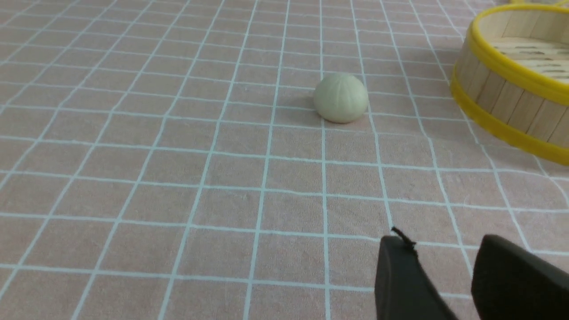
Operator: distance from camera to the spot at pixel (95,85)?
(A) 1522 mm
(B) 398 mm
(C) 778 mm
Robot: B
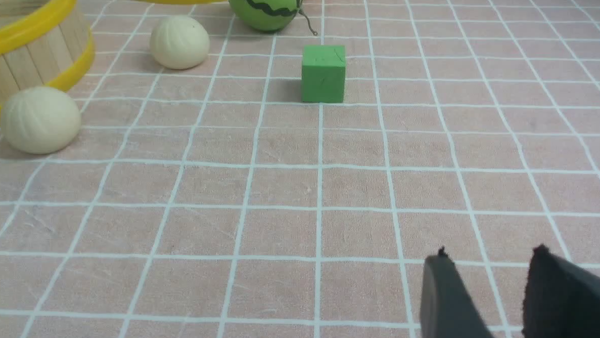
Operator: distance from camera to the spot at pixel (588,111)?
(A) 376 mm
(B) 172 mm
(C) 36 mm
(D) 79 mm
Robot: A
